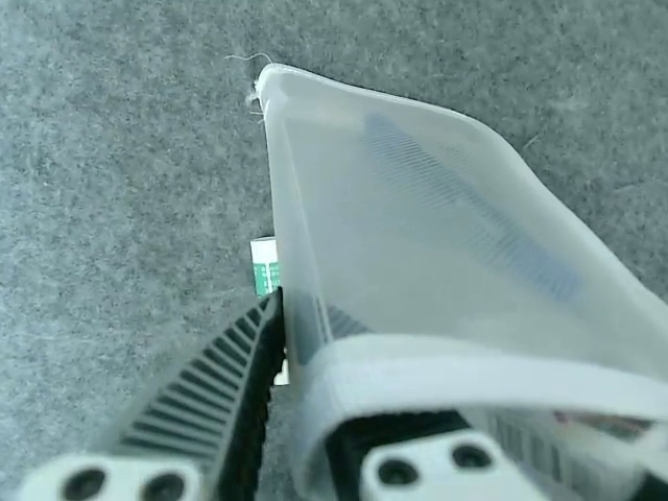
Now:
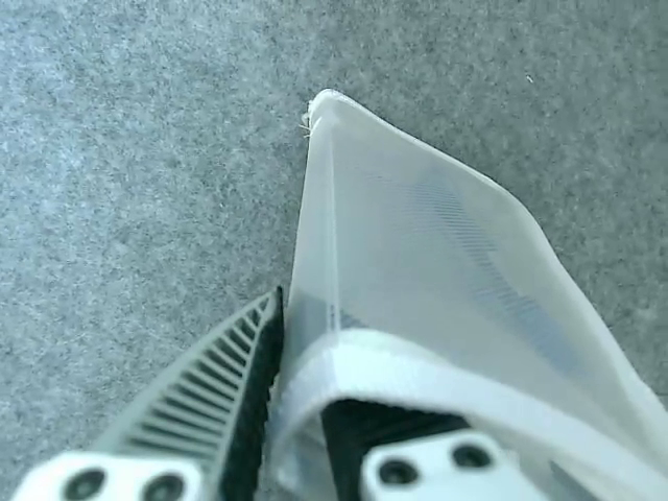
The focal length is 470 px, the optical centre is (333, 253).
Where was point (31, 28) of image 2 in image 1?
out of view
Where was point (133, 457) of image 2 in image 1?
on the gripper
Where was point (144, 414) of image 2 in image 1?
on the gripper
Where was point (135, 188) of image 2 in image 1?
out of view
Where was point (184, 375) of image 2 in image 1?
on the gripper
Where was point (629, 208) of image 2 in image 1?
[487, 15]
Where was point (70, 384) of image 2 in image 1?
[5, 421]
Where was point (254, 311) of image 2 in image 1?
on the gripper
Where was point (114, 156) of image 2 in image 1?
out of view
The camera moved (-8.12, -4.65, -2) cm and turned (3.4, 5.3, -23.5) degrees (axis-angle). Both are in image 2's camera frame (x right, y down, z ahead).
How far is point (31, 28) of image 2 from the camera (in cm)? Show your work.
In image 1: out of view, so can't triangulate
Depth ≈ 22.0 cm
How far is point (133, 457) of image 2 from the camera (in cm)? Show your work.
In image 1: it moves with the camera, so can't triangulate
Depth ≈ 7.4 cm
